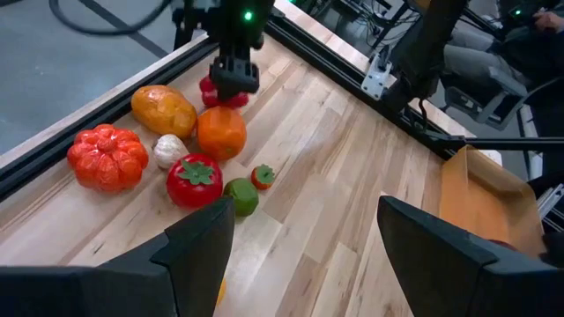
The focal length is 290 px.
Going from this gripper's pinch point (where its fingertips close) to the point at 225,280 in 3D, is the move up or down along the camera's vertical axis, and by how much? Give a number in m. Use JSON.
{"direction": "down", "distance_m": 0.115}

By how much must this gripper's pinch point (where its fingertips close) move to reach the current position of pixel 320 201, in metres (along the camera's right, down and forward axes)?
(0.049, 0.046, 0.351)

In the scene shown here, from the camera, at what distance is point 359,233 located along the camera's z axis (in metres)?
0.458

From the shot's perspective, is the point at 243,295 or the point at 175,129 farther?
the point at 175,129

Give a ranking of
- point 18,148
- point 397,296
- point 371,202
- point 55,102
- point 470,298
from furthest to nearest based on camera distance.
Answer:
point 55,102
point 371,202
point 397,296
point 18,148
point 470,298

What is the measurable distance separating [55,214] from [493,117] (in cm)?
213.2

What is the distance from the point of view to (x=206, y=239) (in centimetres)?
7.6

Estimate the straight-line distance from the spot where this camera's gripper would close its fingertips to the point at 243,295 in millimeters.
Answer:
281

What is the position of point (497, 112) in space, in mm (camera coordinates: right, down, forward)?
(1303, -298, 1723)

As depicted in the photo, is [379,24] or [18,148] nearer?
[18,148]

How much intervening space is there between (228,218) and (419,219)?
0.060m

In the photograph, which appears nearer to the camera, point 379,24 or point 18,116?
point 18,116

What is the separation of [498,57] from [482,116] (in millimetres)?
351

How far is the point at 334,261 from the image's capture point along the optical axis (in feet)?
1.362

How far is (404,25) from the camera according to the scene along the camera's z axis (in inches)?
99.35

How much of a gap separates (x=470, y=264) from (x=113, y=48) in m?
1.891

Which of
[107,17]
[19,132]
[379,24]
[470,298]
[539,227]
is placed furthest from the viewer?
[379,24]

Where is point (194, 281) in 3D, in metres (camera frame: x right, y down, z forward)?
(-0.022, 0.030, 0.070)

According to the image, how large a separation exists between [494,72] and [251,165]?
67.92 inches

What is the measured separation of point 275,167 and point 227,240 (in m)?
0.364

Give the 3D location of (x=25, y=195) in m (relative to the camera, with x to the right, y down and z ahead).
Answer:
(-0.281, 0.037, 0.308)

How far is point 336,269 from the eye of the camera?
410mm

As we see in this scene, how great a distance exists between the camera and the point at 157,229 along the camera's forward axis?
34.4cm

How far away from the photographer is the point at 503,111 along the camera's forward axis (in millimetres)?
1693

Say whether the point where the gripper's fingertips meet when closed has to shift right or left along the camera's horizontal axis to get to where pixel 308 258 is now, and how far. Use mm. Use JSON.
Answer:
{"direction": "right", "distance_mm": 25}

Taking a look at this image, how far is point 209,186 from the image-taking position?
1.099ft

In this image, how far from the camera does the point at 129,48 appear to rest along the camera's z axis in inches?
62.67
